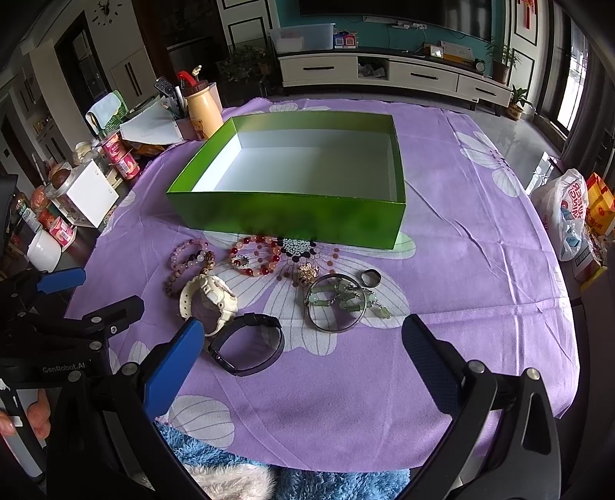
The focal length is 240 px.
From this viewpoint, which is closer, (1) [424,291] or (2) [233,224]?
(1) [424,291]

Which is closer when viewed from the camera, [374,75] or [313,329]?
[313,329]

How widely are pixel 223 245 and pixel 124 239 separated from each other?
21.7 centimetres

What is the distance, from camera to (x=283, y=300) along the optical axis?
24.0 cm

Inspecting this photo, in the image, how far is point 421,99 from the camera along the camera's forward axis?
1.477m

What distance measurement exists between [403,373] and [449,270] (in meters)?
0.126

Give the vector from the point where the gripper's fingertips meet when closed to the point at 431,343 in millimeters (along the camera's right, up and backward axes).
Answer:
(48, 0, 52)

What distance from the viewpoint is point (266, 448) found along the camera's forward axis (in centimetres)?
15.4

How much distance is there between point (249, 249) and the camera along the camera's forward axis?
280mm

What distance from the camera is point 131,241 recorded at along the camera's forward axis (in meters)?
0.320

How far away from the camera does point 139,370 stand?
0.199 feet

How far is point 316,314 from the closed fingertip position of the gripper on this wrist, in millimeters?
102

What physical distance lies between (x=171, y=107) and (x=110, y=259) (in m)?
0.405

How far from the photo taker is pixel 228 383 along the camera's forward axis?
7.60 inches

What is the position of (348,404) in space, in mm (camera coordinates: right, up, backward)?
(38, -134, -172)

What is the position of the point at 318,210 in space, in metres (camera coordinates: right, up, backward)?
(0.014, 0.038, -0.229)

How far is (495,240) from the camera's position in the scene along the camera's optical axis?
0.795ft

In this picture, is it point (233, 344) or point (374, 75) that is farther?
point (374, 75)

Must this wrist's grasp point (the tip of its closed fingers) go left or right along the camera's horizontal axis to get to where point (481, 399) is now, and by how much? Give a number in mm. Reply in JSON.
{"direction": "right", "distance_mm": 51}

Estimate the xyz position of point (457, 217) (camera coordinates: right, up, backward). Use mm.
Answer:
(209, 44, -271)

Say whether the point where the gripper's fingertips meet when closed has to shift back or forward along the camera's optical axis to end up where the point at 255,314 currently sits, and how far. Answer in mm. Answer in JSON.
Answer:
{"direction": "forward", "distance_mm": 84}

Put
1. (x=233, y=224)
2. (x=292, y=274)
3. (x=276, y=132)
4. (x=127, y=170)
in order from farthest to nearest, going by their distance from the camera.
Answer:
(x=127, y=170)
(x=276, y=132)
(x=233, y=224)
(x=292, y=274)

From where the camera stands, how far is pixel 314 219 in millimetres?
241

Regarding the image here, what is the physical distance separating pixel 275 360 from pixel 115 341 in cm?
22.9

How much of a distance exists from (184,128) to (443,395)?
0.627m

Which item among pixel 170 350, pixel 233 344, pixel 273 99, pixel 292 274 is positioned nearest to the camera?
pixel 170 350

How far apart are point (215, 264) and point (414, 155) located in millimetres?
358
